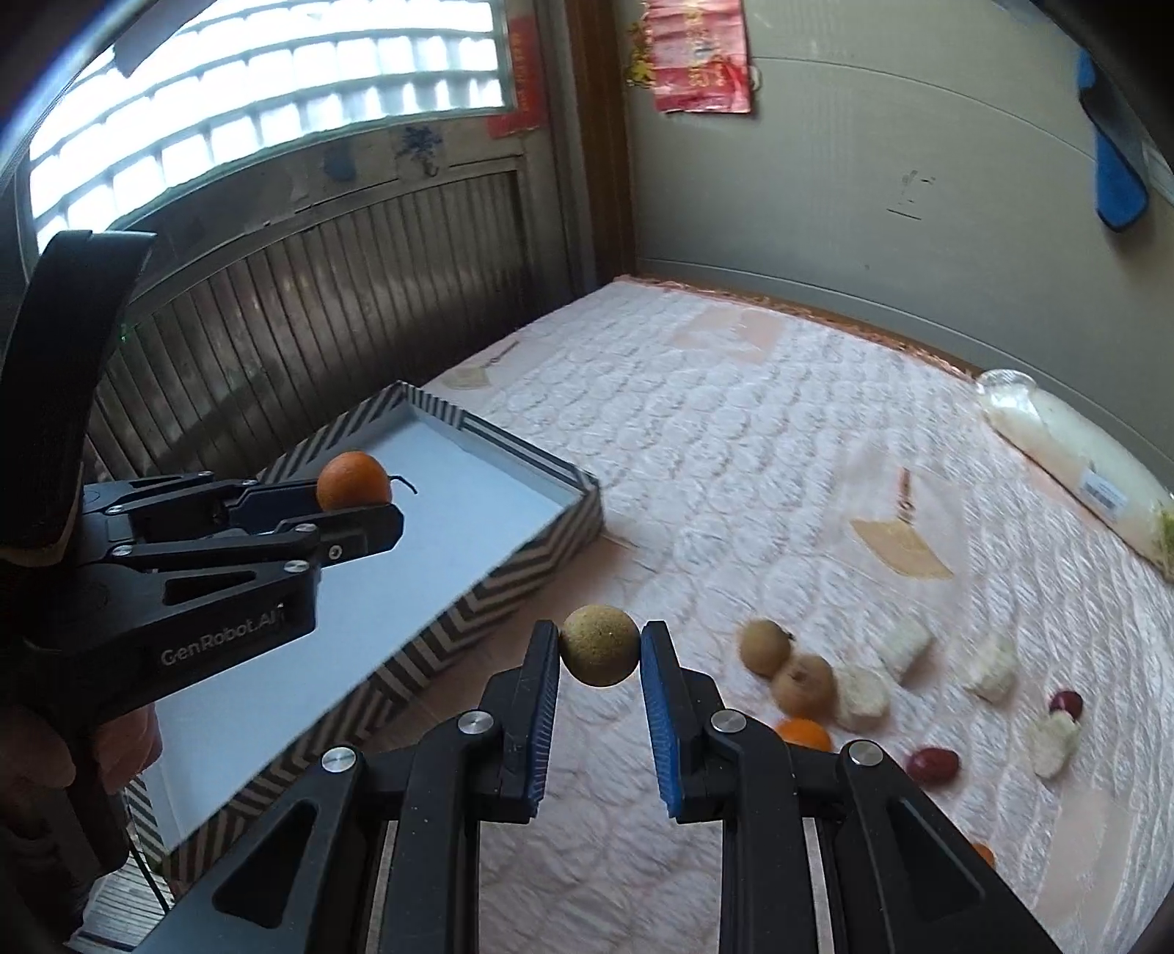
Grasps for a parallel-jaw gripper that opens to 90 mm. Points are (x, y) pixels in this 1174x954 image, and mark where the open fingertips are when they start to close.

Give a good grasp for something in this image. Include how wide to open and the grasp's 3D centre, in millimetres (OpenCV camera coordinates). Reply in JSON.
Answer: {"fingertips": [[870, 626], [924, 684]], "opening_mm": 43, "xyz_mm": [150, 65, 177]}

